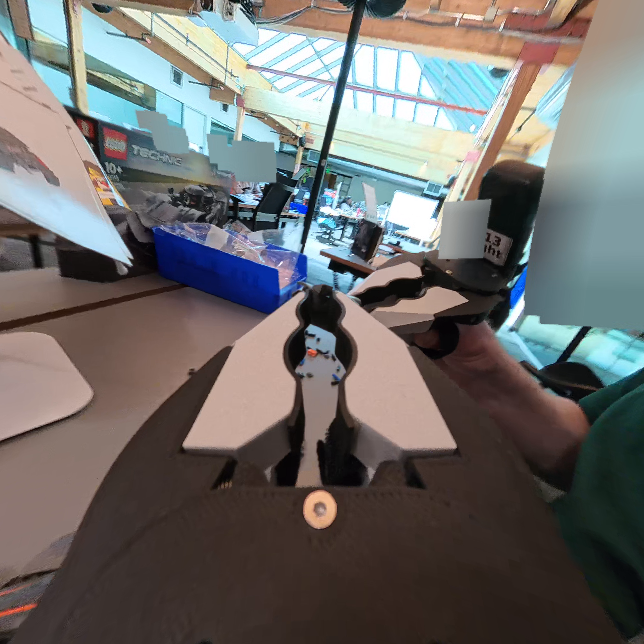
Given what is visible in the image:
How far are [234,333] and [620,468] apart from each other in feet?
1.539

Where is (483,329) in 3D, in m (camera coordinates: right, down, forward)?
(0.147, 0.007, 0.246)

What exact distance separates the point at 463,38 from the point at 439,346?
4611 mm

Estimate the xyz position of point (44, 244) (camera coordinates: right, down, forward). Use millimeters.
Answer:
(-2156, -601, 2101)

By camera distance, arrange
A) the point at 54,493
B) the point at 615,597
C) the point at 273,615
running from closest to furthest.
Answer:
the point at 273,615
the point at 615,597
the point at 54,493

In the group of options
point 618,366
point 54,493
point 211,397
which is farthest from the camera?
point 618,366

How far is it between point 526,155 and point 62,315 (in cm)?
676.5

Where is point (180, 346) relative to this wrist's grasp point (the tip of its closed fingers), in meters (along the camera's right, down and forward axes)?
(-0.205, 0.052, 0.240)

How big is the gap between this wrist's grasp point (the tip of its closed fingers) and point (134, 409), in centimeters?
25.4

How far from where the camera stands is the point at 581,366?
485mm

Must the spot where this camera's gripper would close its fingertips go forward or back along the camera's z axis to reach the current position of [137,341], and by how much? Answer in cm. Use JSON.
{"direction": "forward", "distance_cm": 22.5}

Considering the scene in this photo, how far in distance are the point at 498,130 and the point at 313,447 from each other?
4.342 meters

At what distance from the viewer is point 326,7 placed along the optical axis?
11.122 feet

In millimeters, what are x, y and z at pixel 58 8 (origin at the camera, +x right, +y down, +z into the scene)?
(-4254, -5054, 4357)

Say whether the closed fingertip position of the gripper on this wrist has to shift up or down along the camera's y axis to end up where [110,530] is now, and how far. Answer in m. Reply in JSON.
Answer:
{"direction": "down", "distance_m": 0.054}

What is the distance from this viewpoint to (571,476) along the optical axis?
0.291 metres

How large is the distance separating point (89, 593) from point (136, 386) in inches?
12.66

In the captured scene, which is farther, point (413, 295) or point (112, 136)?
point (112, 136)

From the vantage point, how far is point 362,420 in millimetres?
69

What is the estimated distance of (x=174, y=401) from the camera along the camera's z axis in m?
0.075

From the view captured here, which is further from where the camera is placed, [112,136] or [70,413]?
[112,136]

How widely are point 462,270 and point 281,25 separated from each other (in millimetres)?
5335

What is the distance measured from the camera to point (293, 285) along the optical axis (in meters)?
0.619

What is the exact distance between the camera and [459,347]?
247 mm

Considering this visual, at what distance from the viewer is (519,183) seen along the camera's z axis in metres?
0.190

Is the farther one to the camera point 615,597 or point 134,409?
point 134,409

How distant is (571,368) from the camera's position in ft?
1.595
